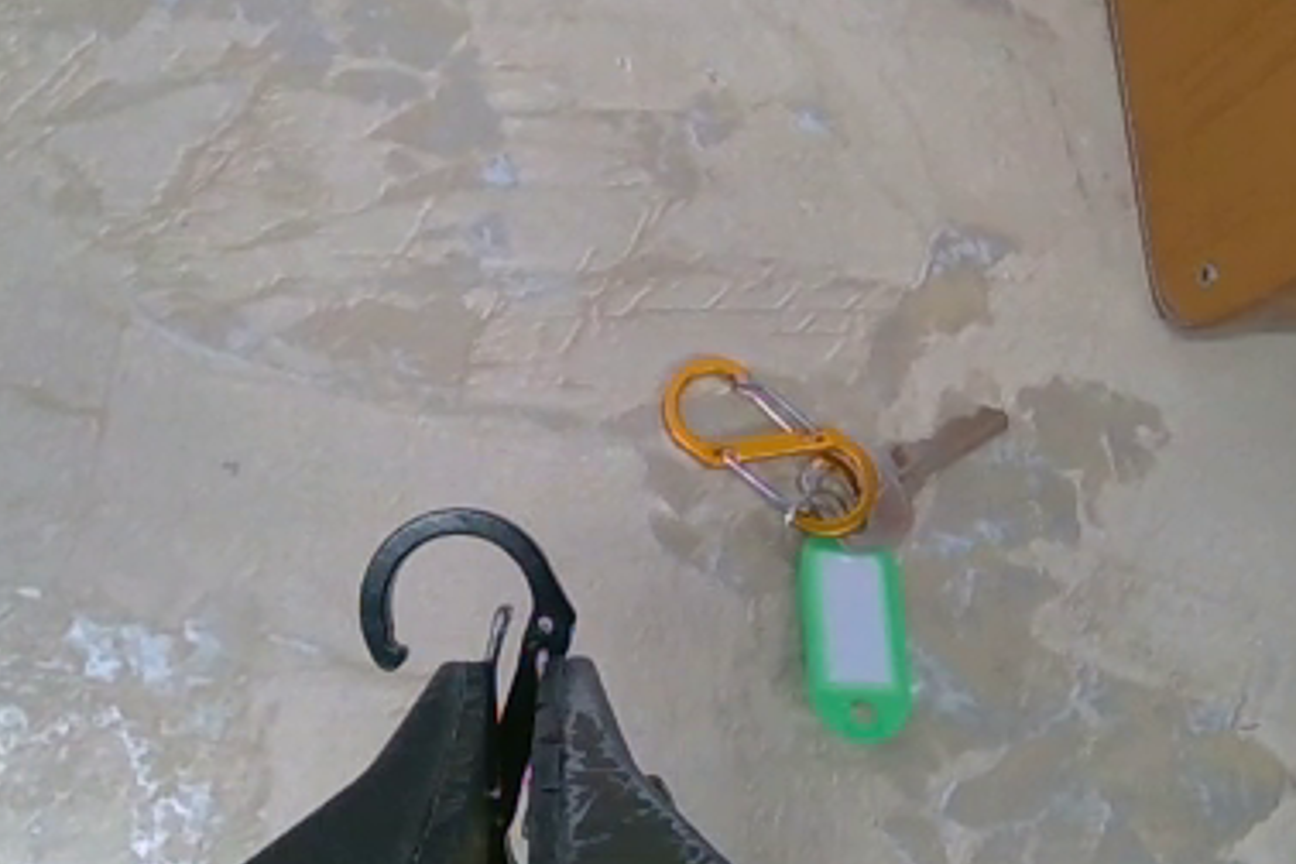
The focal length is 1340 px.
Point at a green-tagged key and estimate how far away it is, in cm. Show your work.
Pixel: (845, 591)
Endpoints: (847, 550), (864, 737)
Span in the image = sqrt((864 - 847)^2 + (737 - 550)^2) = 188 px
True span: about 4.0 cm
Depth = focal length * true span / span in the image = 1340 * 4.0 / 188 = 28.5 cm
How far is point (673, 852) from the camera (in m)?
0.090
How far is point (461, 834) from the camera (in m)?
0.094
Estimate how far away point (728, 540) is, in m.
0.290
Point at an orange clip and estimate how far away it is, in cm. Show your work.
Pixel: (838, 457)
Endpoints: (670, 378), (868, 514)
Span in the image = sqrt((868 - 670)^2 + (514 - 378)^2) = 240 px
True span: about 5.2 cm
Depth = focal length * true span / span in the image = 1340 * 5.2 / 240 = 29.0 cm
